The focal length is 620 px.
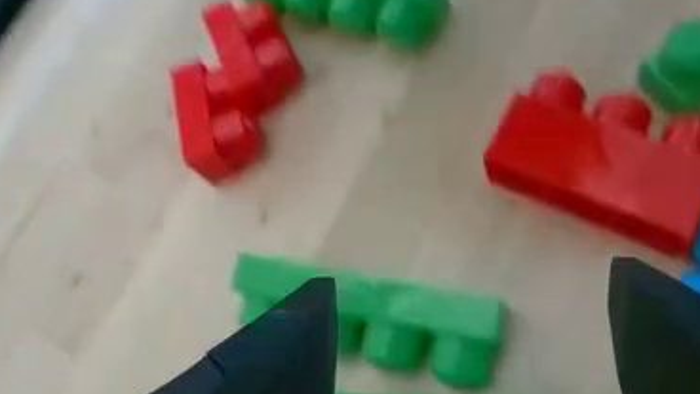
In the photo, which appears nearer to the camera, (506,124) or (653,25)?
(506,124)

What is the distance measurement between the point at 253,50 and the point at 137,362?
7.13 inches

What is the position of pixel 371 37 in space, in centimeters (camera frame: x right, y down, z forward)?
(1.3, -9.4, 36.3)

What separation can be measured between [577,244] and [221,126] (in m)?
0.193

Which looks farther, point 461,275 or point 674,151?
point 461,275

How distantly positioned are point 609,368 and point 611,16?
185 mm

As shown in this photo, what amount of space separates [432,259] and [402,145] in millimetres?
66

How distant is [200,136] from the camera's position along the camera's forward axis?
0.335 metres

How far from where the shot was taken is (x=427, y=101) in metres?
0.338

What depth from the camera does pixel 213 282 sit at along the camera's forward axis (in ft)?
1.097

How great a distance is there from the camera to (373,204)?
1.065ft

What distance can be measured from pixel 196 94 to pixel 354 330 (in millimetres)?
158

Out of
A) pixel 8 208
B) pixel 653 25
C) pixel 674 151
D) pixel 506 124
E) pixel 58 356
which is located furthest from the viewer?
pixel 8 208

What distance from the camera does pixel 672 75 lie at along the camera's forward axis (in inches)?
10.75

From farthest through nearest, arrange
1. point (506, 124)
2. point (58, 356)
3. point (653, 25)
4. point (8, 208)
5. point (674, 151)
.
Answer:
1. point (8, 208)
2. point (58, 356)
3. point (653, 25)
4. point (506, 124)
5. point (674, 151)

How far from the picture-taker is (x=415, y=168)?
0.325 meters

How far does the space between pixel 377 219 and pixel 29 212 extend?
0.221 meters

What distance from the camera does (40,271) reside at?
1.209ft

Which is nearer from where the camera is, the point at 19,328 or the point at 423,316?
the point at 423,316

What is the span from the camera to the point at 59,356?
34.5 cm

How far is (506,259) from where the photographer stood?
29.5 centimetres

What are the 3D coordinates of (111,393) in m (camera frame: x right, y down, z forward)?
(-0.125, 0.103, 0.328)

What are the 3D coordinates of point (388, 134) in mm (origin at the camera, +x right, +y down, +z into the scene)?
(22, -34, 337)
